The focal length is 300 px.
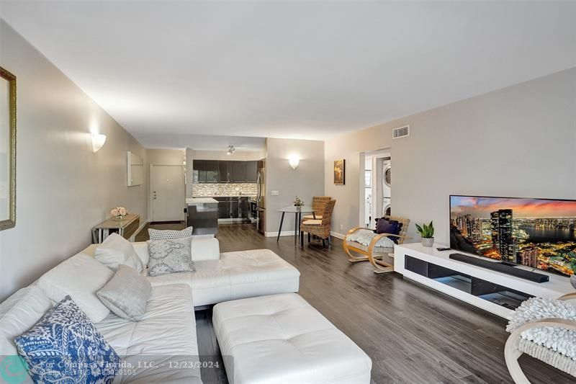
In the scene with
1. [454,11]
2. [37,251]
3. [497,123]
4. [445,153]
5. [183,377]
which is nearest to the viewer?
[183,377]

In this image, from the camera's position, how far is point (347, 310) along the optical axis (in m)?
3.12

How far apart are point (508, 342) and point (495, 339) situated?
0.69 meters

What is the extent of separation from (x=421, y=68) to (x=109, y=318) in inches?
129

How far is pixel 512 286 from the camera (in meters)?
2.82

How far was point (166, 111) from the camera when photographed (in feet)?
14.7

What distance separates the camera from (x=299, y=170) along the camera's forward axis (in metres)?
7.49

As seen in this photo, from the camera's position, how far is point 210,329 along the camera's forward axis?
2713 millimetres

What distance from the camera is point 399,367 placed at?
2141 mm

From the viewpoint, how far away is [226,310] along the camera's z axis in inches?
90.1

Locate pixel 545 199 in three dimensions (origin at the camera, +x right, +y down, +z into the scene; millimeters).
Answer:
(2443, 75, 2863)

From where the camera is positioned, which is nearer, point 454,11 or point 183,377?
point 183,377

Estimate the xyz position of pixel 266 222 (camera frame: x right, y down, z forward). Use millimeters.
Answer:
(-517, 754, 7344)

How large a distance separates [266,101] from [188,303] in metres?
2.67

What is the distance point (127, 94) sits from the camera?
3.67m

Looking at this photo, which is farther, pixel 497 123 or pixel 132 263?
pixel 497 123

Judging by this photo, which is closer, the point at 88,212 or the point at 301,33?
the point at 301,33

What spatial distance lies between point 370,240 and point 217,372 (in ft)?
10.2

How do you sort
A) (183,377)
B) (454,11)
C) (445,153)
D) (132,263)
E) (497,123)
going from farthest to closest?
(445,153), (497,123), (132,263), (454,11), (183,377)

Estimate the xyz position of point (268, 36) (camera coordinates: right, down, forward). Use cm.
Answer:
(-14, -113, 220)

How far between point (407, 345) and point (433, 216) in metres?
2.43

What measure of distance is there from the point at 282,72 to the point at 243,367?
8.12ft

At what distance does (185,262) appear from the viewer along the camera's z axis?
10.3ft
